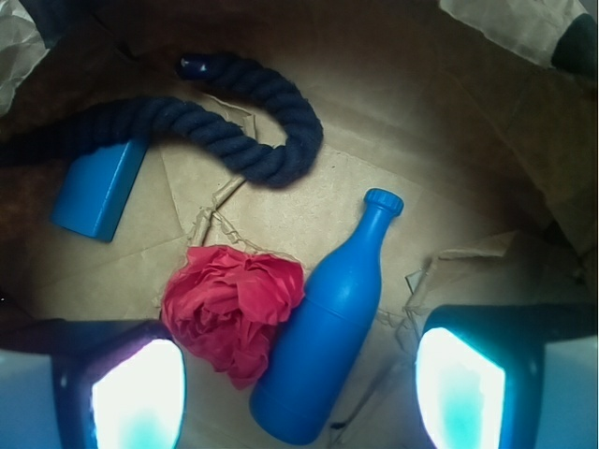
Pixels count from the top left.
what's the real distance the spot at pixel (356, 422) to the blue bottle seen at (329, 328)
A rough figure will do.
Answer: 6 cm.
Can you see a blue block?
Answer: Yes.
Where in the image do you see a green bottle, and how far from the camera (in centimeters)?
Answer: I don't see a green bottle.
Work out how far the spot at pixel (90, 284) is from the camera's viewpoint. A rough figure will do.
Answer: 16 cm.
